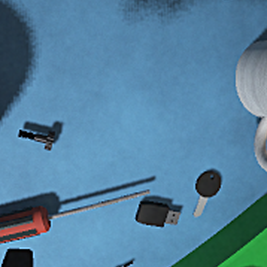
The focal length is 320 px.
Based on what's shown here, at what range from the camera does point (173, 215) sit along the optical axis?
0.262 metres

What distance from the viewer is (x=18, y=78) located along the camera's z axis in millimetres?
220

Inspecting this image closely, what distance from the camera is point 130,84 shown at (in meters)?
0.239

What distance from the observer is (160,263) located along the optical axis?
0.278m
